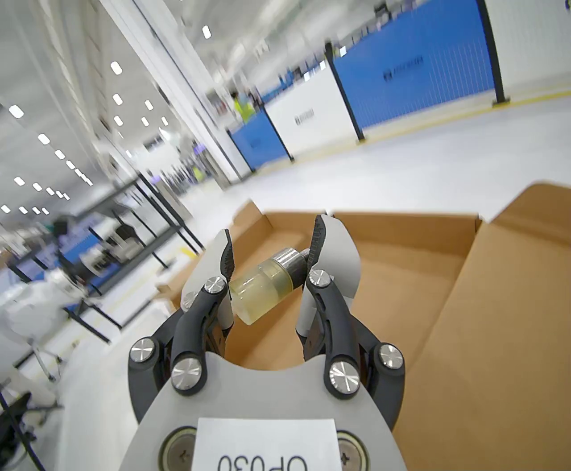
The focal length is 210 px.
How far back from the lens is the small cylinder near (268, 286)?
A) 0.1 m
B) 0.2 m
A) 0.1 m
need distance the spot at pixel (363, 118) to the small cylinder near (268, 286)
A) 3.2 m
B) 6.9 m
A) 3.2 m
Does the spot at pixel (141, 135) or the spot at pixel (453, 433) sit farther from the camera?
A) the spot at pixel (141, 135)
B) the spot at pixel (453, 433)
A) the spot at pixel (141, 135)
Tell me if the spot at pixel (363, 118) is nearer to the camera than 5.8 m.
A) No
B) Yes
B) Yes
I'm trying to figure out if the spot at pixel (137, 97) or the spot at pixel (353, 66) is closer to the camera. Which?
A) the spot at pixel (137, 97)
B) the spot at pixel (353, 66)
B) the spot at pixel (353, 66)
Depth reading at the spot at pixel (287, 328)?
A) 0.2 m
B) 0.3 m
B) 0.3 m
